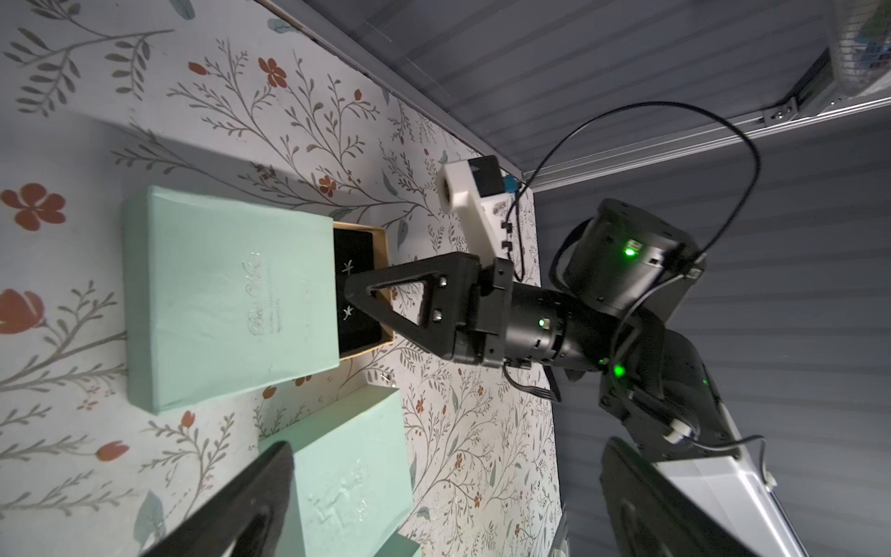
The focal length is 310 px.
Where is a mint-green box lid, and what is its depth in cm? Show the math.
Position in the image: (230, 302)
Edge pixels: (226, 199), (234, 393)
Size in pixels = √((234 − 226)² + (393 − 199)²) = 194 px
Physical size ≈ 8.8 cm
Distance from the camera = focal length × physical size / size in pixels = 310 × 8.8 / 194 = 14.1 cm
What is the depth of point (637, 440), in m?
0.21
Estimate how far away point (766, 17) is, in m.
0.33
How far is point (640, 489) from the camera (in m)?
0.08
